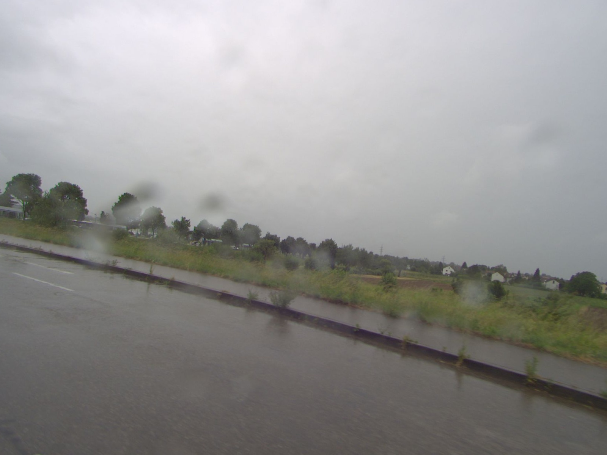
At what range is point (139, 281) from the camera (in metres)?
11.3

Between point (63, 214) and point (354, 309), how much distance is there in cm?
5890

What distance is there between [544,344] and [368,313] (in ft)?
12.3

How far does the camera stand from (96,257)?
15.0 m

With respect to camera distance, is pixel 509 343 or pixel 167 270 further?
pixel 167 270

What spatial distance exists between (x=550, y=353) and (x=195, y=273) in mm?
10534

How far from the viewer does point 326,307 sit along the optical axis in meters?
10.0

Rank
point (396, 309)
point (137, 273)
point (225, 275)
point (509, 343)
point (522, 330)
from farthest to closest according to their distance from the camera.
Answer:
point (225, 275)
point (137, 273)
point (396, 309)
point (522, 330)
point (509, 343)

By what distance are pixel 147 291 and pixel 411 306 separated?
23.1 feet

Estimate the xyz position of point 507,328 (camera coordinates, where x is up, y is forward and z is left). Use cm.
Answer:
(-227, 873, -480)

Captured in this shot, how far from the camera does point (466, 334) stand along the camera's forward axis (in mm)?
8073

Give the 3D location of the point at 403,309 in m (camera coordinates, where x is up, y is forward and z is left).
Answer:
(-2.11, 9.93, -2.66)

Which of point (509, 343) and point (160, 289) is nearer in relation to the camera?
point (509, 343)

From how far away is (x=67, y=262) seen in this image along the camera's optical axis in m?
13.1

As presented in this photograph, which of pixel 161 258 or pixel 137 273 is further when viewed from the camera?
pixel 161 258

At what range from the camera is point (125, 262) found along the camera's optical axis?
14.5 meters

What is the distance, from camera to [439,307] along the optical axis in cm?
1006

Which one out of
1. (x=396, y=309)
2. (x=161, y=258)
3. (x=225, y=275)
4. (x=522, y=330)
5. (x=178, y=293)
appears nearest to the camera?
(x=522, y=330)

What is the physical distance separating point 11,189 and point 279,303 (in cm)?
9148

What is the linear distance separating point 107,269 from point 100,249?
14.9 feet

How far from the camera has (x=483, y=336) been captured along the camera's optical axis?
7.92 m

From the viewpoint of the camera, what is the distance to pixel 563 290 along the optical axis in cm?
1245

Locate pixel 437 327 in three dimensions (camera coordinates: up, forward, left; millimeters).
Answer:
(-2211, 8515, -3068)
